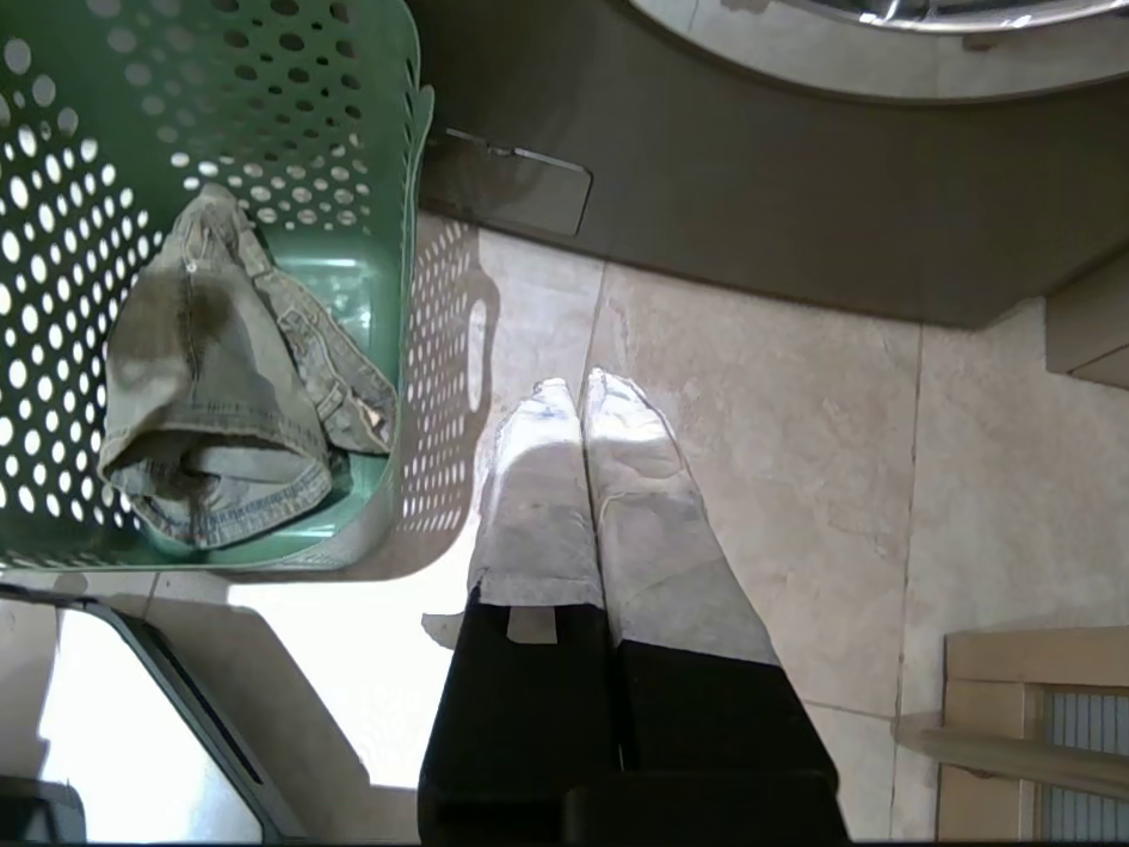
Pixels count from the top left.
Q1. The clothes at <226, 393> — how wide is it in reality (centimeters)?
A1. 21.0

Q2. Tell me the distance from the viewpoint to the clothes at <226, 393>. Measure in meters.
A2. 0.569

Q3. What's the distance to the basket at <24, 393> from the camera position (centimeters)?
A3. 49.4

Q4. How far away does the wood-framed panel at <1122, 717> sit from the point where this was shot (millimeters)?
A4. 497

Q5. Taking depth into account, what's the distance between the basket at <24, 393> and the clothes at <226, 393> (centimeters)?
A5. 12.8

